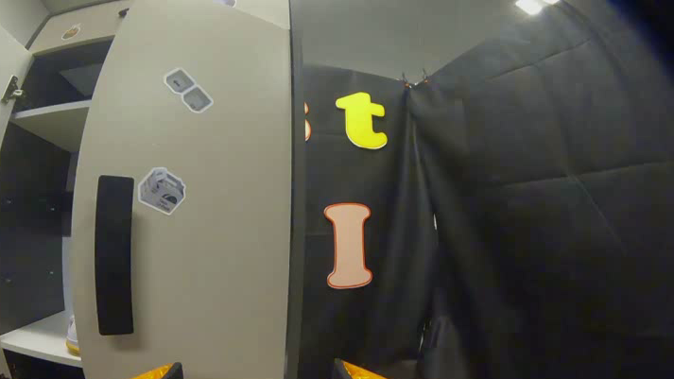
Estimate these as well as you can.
How far into the scene is the surface at [79, 42], counting from the camera? (Unit: inches) Return JSON. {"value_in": 13.6}
Could you estimate how far the surface at [313, 190] is from the camera? (Unit: inches) Return JSON. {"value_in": 41.2}
Is the surface at [314, 133] nearer than 90 inches to the camera or not? Return JSON. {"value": true}
In the actual world, the surface at [314, 133] is how far from the surface at [44, 247]? (Unit: inches) Return JSON. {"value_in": 37.3}
Estimate depth: the surface at [376, 167]. (Unit: inches) Return JSON. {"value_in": 45.5}
